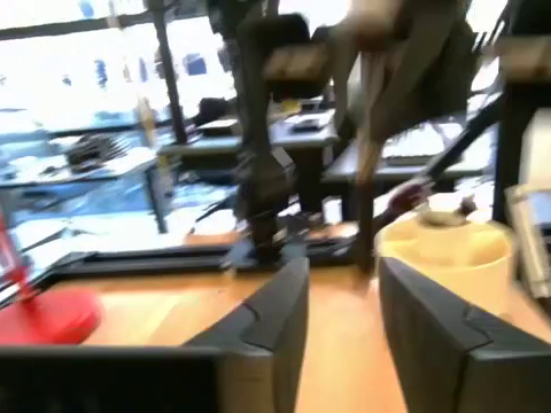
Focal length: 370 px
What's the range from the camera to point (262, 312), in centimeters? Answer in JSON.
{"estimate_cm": 7.0}
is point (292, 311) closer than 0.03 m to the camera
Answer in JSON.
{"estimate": false}
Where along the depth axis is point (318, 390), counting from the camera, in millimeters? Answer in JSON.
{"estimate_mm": 358}
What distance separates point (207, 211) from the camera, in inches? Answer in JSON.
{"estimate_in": 120.2}
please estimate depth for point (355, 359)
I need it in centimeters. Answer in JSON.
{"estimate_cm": 38.8}
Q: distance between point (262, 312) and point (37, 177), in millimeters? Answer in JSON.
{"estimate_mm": 2238}
